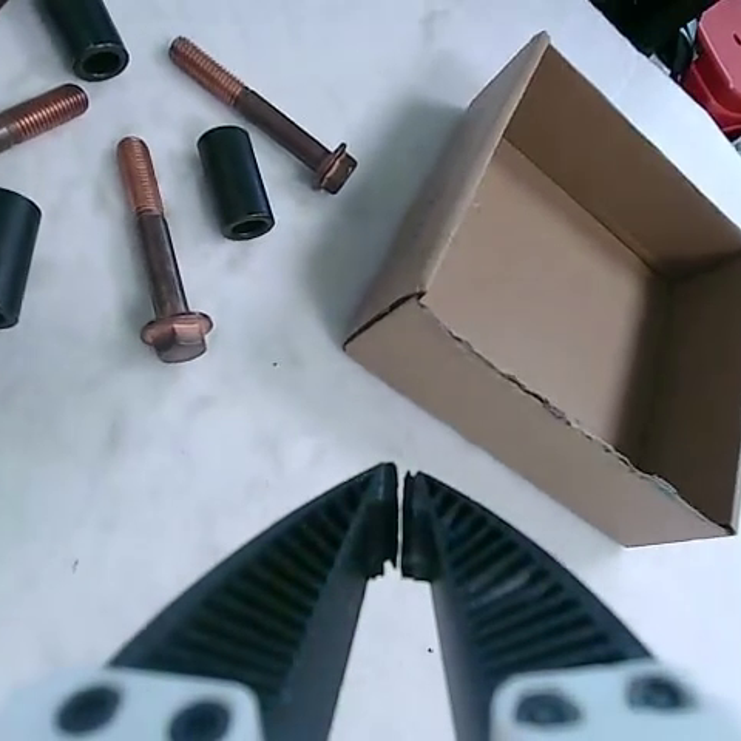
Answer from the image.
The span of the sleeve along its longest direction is 0.036 m.
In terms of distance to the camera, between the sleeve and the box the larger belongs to the box.
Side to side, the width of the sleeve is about 0.016 m.
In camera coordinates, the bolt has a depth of 0.207 m.
